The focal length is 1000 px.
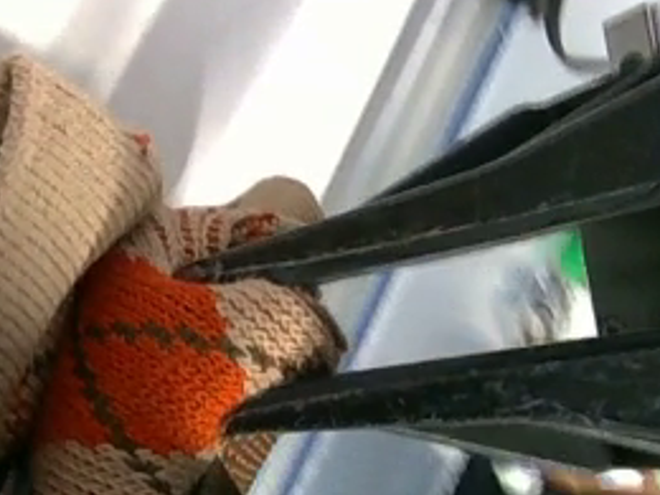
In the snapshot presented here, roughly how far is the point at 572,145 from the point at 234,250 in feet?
0.142

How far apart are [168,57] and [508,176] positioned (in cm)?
6.0

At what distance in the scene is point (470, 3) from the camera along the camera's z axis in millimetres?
299

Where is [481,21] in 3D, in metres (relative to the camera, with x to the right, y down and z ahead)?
(0.043, -0.066, 0.314)

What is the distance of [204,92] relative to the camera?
0.174m

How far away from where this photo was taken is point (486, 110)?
34.4 centimetres

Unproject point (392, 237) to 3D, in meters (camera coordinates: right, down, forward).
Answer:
(0.007, -0.001, 0.129)

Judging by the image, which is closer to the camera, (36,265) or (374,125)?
(36,265)

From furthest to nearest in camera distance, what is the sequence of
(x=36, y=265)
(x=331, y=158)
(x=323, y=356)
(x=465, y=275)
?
(x=465, y=275), (x=331, y=158), (x=323, y=356), (x=36, y=265)

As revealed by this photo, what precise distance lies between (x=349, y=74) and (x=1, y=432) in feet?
0.458

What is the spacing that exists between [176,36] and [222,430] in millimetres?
66

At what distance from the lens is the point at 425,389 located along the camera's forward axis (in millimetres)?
126

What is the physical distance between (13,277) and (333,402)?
44 millimetres

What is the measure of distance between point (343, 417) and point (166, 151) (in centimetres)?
6.3

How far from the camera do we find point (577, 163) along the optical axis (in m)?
0.126

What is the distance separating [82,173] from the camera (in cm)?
12.0

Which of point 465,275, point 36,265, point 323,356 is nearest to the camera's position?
point 36,265

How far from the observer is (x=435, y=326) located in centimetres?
40.9

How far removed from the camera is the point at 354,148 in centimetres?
25.5

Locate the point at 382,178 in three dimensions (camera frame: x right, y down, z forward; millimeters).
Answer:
(13, -18, 284)

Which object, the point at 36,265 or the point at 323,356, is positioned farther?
the point at 323,356

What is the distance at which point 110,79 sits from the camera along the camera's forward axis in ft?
0.477
